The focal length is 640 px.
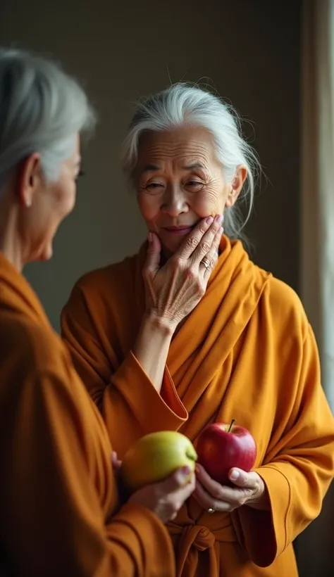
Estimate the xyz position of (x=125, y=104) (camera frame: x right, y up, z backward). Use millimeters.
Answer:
(-143, 641, -2242)

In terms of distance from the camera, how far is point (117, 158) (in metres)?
2.29

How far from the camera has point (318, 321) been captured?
5.77ft

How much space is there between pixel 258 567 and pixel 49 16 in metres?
1.87

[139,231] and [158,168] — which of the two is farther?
[139,231]

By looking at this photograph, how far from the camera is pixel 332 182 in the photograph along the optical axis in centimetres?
172

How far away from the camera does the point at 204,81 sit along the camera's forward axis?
2.14m

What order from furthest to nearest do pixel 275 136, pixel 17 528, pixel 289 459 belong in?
1. pixel 275 136
2. pixel 289 459
3. pixel 17 528

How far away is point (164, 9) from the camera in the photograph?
2.21m

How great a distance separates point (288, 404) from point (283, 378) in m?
0.06

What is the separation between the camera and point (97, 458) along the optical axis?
88 centimetres

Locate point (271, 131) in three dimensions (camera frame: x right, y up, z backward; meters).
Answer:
(0.35, 0.53, -2.15)

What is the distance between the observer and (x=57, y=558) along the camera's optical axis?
2.61 feet

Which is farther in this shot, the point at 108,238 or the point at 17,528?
the point at 108,238

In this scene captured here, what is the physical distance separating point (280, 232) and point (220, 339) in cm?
94

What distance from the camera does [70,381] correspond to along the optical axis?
0.85 m

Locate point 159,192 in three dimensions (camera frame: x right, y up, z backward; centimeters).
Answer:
(-2, 20, -137)

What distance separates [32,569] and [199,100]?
988 mm

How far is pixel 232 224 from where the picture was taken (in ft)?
5.17

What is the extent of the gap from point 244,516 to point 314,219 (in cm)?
85

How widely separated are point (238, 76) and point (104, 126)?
49 cm

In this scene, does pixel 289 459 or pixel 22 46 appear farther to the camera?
pixel 22 46

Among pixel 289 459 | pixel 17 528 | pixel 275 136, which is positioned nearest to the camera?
pixel 17 528
